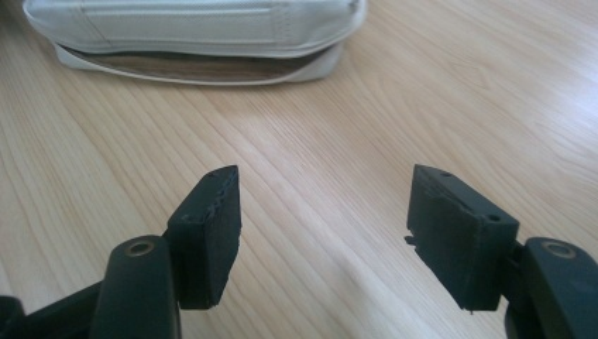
Query: How far away from the viewer does the pouch at (198, 27) sit?
[A] 187 mm
[B] 403 mm
Result: A
Query: Tell me by how much the point at (178, 99) is farther from the camera than the point at (21, 263).
[A] 73 mm
[B] 110 mm
[C] 48 mm
[D] 165 mm
Result: C
Query: Is the point at (339, 317) less than 300 mm out from the lens?
[A] No
[B] Yes
Result: B
Query: The point at (577, 189) is how far from the camera?
[A] 171 mm
[B] 341 mm
[C] 86 mm
Result: A
Query: For this image, determine the depth of the point at (309, 288).
[A] 69 mm
[B] 32 mm
[C] 150 mm
[D] 323 mm
Result: C
Query: What distance is the point at (303, 137) from the camera at?
[A] 706 mm
[B] 189 mm
[C] 98 mm
[D] 365 mm
Result: B
Query: Is the point at (78, 310) nearer than 30 mm to the camera or not?
[A] Yes
[B] No
Result: B
